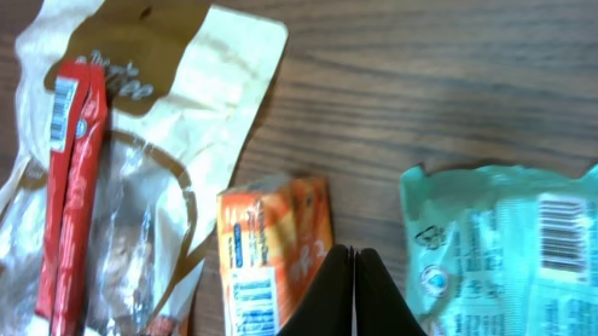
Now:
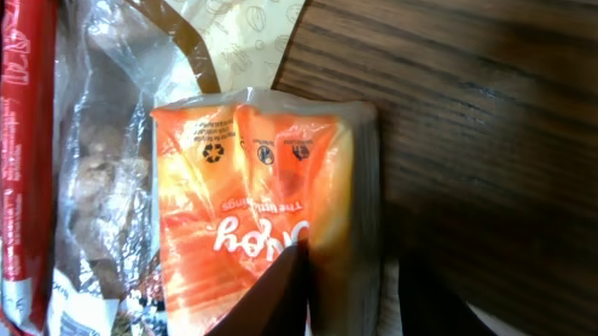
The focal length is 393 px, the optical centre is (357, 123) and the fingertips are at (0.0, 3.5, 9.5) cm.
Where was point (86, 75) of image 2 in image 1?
[119, 196]
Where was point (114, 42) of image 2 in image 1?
[137, 177]
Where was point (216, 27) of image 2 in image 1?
[194, 162]
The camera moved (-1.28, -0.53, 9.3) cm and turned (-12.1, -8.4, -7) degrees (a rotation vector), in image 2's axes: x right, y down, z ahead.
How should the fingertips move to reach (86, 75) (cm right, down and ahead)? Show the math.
Same point in image 1: (119, 196)
Lens distortion: small
Without the rotation = (119, 196) rotated by (12.1, 8.4, 7) degrees = (192, 86)
Disparity in x = 192 − 86 = 106 px
Pixels from centre = 192 − 357 = -165 px
Depth = (focal length × move right − pixels from centre × move ahead) ÷ disparity = (393 × (-1.28) − (-165) × 9.3) ÷ 106 = (-503.04 − (-1534.5)) ÷ 106 = 1031.46 ÷ 106 = 9.7 cm
Right of the camera = (x − centre x) × depth ÷ focal length = (86 − 357) × 9.7 ÷ 393 = -6.7 cm
Down from the camera = (y − centre y) × depth ÷ focal length = (75 − 123) × 9.7 ÷ 393 = -1.2 cm
From the fingertips = (right, down, depth) − fingertips = (-6.7, -1.2, 9.7) − (0.0, 3.5, 9.5) = (-6.7, -4.7, 0.2) cm
Between the fingers? no
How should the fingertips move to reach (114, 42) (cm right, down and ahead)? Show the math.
Same point in image 1: (137, 177)
Lens distortion: small
Without the rotation = (137, 177) rotated by (12.1, 8.4, 7) degrees = (208, 71)
Disparity in x = 208 − 114 = 94 px
Pixels from centre = 208 − 357 = -149 px
Depth = (focal length × move right − pixels from centre × move ahead) ÷ disparity = (393 × (-1.28) − (-149) × 9.3) ÷ 94 = (-503.04 − (-1385.7)) ÷ 94 = 882.66 ÷ 94 = 9.4 cm
Right of the camera = (x − centre x) × depth ÷ focal length = (114 − 357) × 9.4 ÷ 393 = -5.8 cm
Down from the camera = (y − centre y) × depth ÷ focal length = (42 − 123) × 9.4 ÷ 393 = -1.9 cm
From the fingertips = (right, down, depth) − fingertips = (-5.8, -1.9, 9.4) − (0.0, 3.5, 9.5) = (-5.8, -5.4, -0.1) cm
Between the fingers? no
